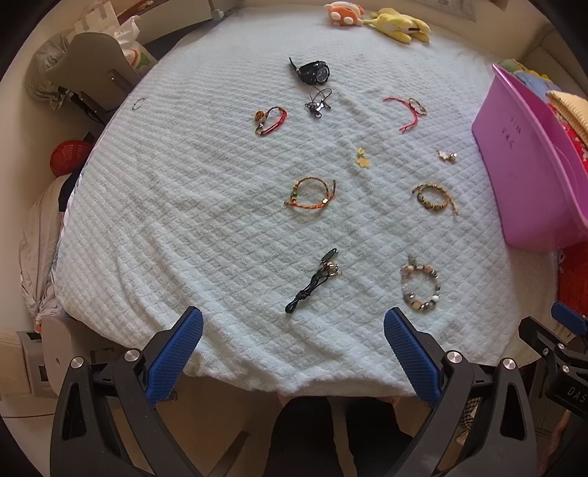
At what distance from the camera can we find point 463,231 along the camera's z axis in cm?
28.6

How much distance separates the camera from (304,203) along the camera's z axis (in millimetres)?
315

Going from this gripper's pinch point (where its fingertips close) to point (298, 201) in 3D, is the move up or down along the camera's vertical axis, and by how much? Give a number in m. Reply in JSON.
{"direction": "up", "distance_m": 0.098}

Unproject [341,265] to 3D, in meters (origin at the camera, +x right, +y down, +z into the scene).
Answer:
(0.060, 0.025, 0.286)

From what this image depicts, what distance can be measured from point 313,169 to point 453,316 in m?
0.300

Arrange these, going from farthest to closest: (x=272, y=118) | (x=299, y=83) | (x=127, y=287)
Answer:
(x=299, y=83) > (x=272, y=118) > (x=127, y=287)

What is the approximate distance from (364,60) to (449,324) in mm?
626

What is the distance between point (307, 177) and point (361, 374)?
0.276 meters

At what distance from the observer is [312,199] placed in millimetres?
316

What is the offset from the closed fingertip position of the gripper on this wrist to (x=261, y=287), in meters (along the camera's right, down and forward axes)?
(-0.042, 0.019, 0.152)

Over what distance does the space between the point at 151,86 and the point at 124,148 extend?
27.3 centimetres

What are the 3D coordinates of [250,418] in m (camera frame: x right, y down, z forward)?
(-0.188, 0.732, 0.736)

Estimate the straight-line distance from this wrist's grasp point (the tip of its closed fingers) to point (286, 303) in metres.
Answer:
0.149

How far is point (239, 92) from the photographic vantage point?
0.404m

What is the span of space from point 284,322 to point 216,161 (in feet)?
0.924

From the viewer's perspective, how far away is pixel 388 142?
33.5cm

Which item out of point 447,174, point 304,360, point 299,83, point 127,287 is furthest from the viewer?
point 299,83

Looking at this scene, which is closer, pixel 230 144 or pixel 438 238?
pixel 438 238

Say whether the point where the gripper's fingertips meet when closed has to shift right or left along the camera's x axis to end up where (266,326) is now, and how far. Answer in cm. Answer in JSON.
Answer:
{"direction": "left", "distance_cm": 3.5}

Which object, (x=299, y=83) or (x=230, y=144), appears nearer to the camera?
(x=230, y=144)

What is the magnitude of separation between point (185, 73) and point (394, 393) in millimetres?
866

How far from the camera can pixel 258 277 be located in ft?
0.942

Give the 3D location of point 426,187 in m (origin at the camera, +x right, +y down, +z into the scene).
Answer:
(0.214, -0.094, 0.311)

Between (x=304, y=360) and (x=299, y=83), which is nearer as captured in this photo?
(x=304, y=360)

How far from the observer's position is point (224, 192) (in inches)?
12.79

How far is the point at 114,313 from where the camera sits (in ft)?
0.915

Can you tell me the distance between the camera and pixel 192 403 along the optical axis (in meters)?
0.768
